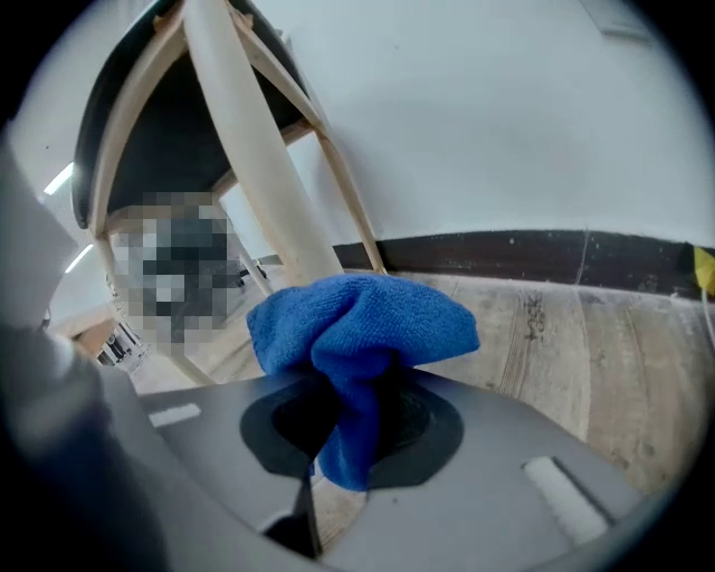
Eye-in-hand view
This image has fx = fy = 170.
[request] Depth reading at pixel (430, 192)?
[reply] 24.7 cm
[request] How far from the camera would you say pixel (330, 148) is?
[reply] 28.3 cm
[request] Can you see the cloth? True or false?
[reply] true
